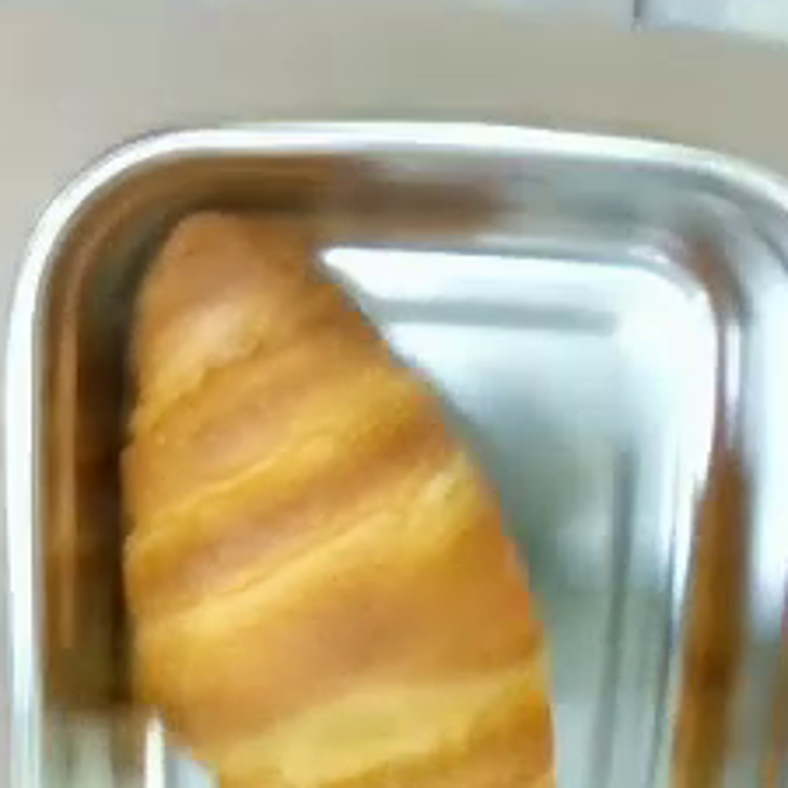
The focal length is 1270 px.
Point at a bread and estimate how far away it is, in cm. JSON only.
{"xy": [334, 632], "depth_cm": 19.5}
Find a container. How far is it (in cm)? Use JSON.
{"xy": [632, 316], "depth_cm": 22.7}
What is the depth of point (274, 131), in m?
0.173
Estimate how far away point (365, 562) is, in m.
0.194
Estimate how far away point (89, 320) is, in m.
0.202
